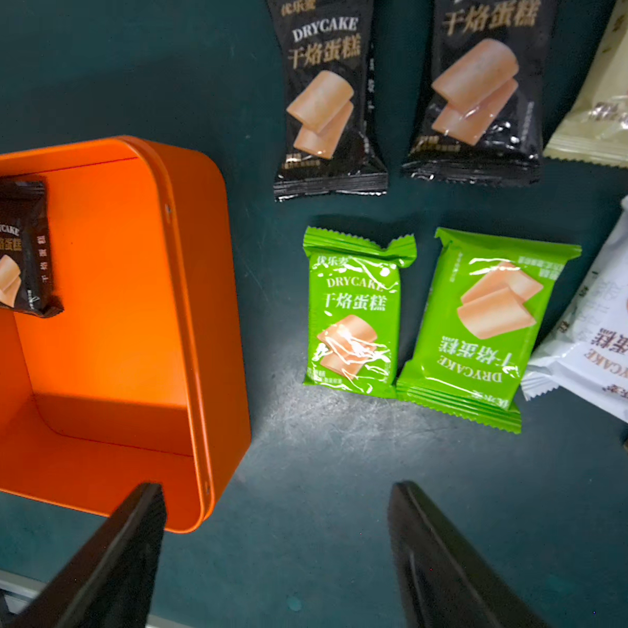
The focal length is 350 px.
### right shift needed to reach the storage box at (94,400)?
No

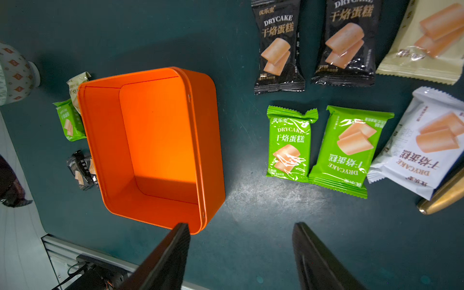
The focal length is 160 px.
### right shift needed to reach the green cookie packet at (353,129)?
Yes

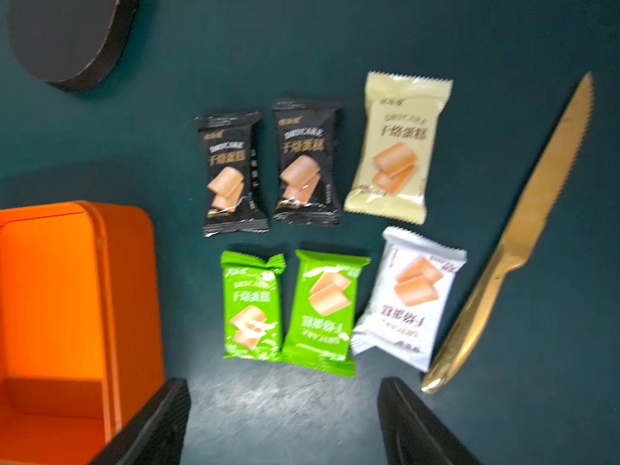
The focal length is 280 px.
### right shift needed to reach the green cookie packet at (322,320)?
Yes

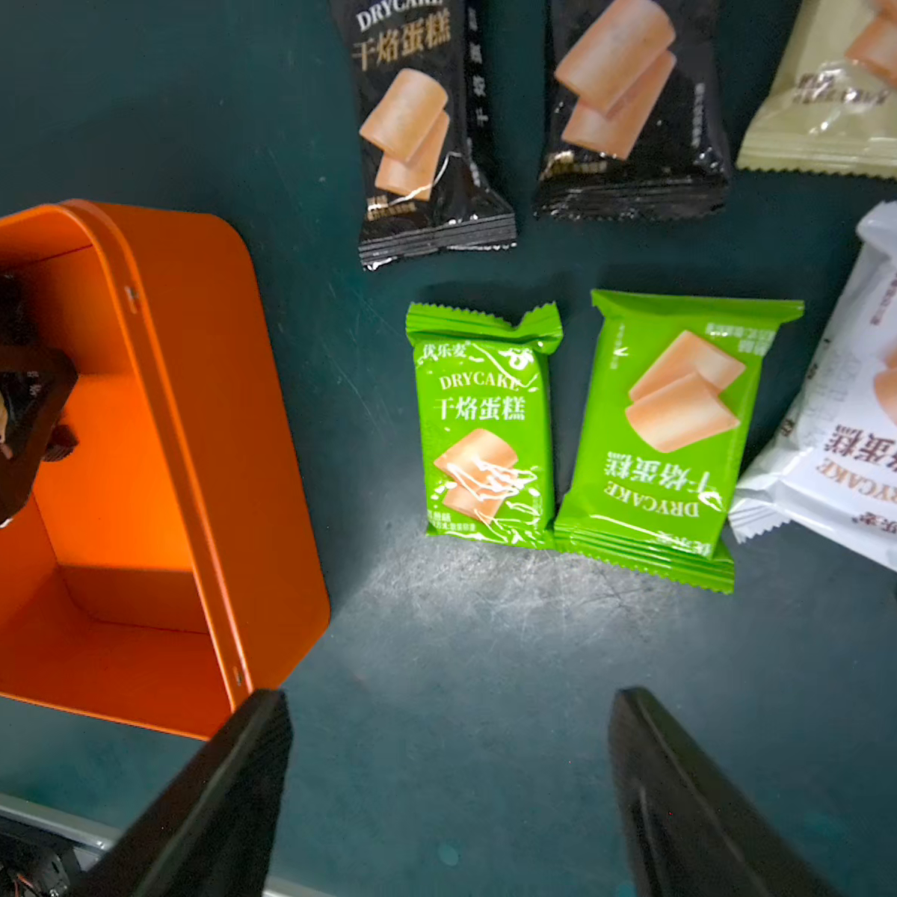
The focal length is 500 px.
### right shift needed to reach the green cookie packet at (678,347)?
Yes

